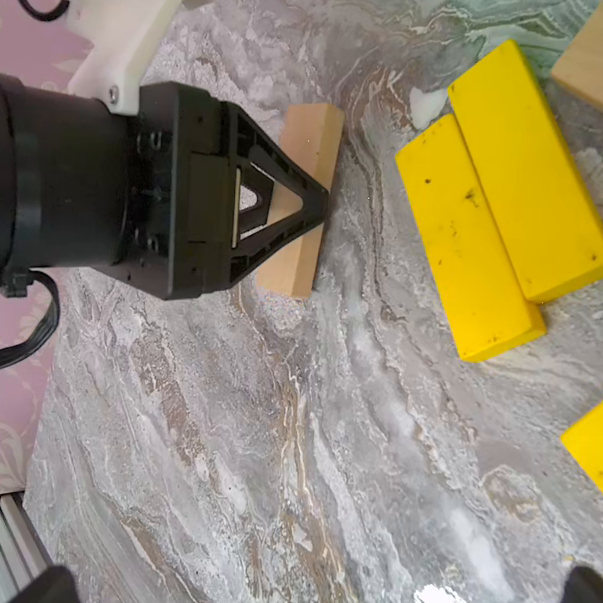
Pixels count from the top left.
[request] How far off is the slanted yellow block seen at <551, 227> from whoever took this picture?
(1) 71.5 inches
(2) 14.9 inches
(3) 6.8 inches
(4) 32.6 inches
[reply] (3) 6.8 inches
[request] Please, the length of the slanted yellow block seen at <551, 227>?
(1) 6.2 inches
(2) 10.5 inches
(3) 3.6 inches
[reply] (3) 3.6 inches
